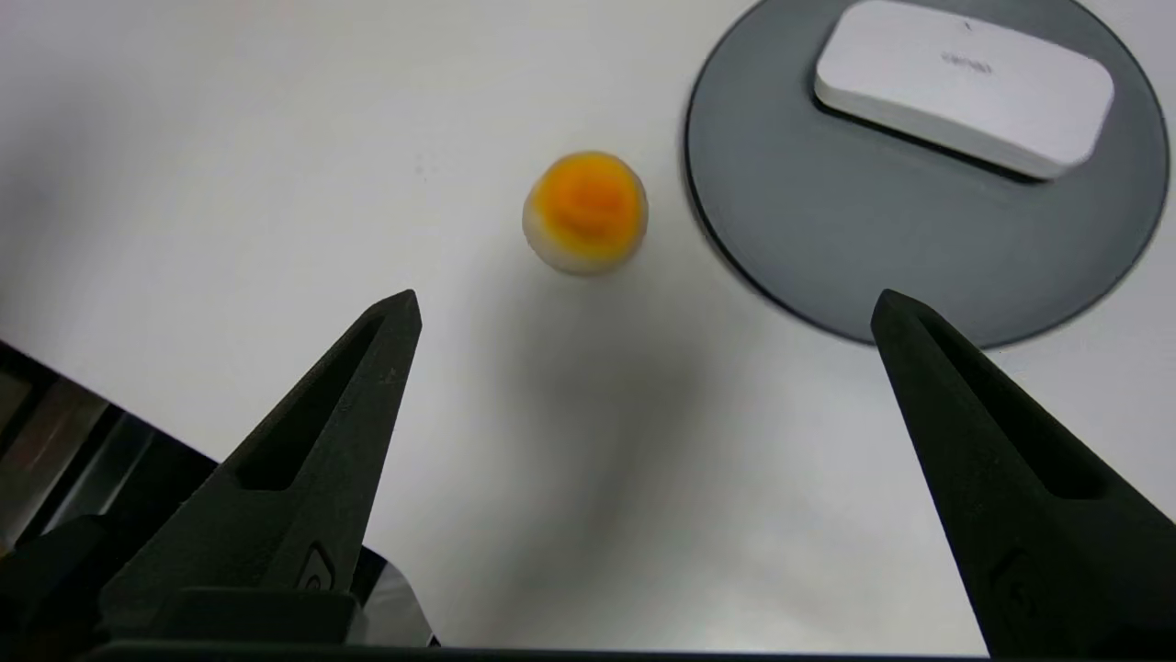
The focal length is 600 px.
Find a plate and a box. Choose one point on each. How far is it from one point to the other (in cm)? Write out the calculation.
Plate: at (854, 239), depth ≈ 31.2 cm
Box: at (964, 83), depth ≈ 29.7 cm
Offset in the image plane ≈ 9.0 cm
Depth offset = 31.2 − 29.7 = 1.5 cm
Straight-line distance = √(offset in the image plane² + depth offset²) = √(9.0² + 1.5²) = 9.1 cm
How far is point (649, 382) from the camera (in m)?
0.307
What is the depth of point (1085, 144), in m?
0.286
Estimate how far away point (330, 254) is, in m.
0.345
